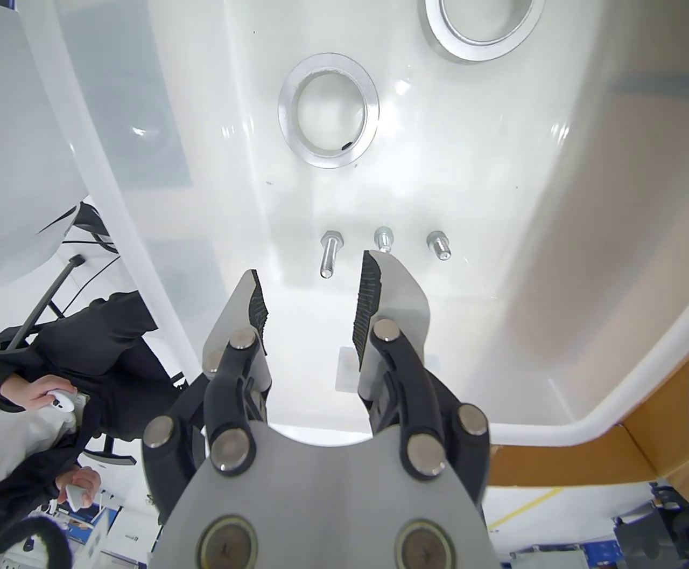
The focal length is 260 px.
Can you tell how far the tray floor located at column 484, row 214 is from the camera? Use centimetres.
Answer:
Depth: 15.5 centimetres.
At what distance from the camera does the surface at column 441, row 167 appear? Use centimetres.
Answer:
Estimated at 14.4 centimetres.
Is the surface at column 274, row 413 or the surface at column 111, row 158 the nearer one?
Answer:
The surface at column 111, row 158.
